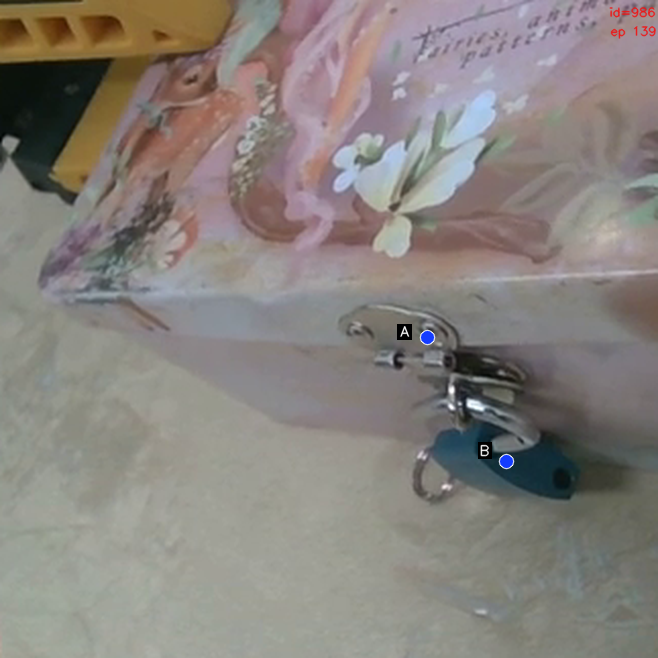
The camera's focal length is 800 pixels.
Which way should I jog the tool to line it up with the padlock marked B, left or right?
Right.
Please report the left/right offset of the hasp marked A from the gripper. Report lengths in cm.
0.5 cm to the right.
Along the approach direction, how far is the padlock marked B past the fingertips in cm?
6.4 cm.
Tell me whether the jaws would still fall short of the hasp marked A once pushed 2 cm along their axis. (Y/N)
Y.
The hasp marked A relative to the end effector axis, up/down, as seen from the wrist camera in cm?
1.1 cm up.
